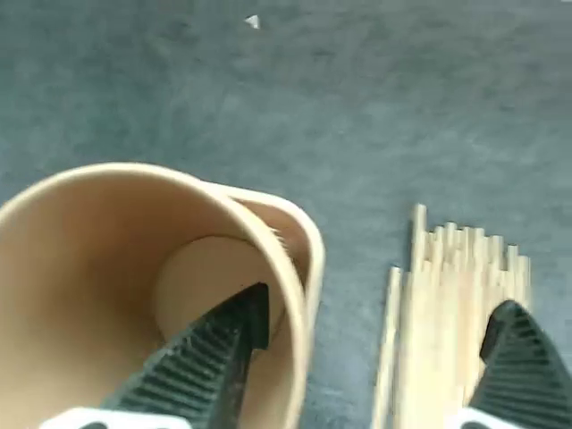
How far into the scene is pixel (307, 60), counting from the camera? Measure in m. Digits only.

0.299

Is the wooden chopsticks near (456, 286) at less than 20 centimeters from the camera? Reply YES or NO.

NO

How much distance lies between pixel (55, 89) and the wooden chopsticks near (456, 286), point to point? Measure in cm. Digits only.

32.1

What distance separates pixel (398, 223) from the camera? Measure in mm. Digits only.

270

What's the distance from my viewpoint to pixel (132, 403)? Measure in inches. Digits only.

3.1

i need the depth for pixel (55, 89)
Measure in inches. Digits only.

12.1

